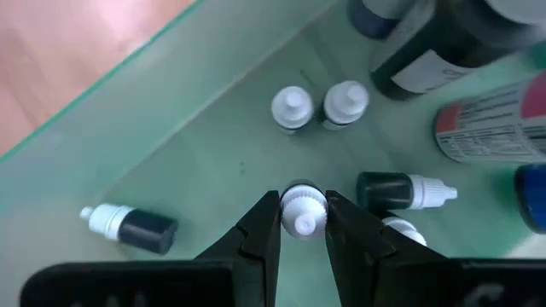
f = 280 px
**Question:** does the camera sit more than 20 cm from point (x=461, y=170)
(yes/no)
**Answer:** No

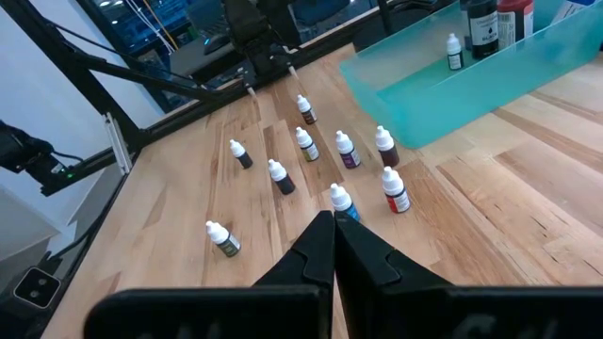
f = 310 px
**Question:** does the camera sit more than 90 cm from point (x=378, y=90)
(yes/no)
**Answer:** No

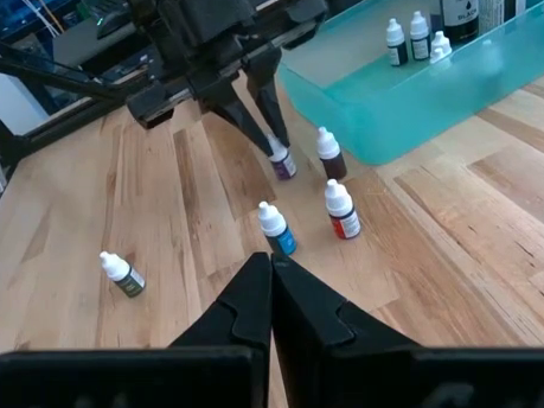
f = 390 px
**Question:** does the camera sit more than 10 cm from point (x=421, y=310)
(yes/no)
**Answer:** Yes

